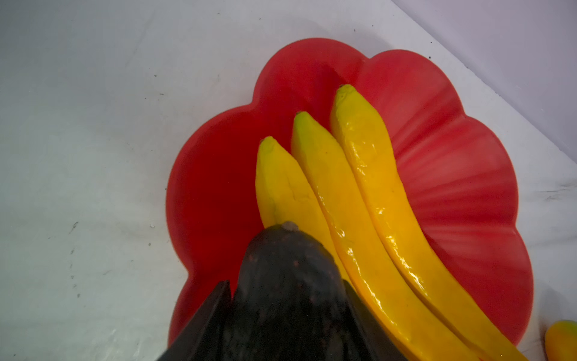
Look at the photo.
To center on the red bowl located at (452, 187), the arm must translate right.
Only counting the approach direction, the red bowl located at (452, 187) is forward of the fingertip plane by 8.8 cm.
